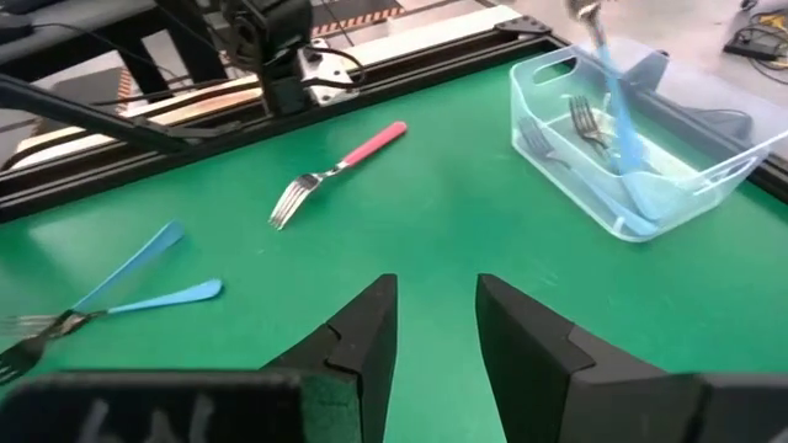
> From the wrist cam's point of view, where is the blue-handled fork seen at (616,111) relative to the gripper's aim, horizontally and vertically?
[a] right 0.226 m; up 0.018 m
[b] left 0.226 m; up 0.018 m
a
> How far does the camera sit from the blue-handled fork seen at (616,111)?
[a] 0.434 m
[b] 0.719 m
a
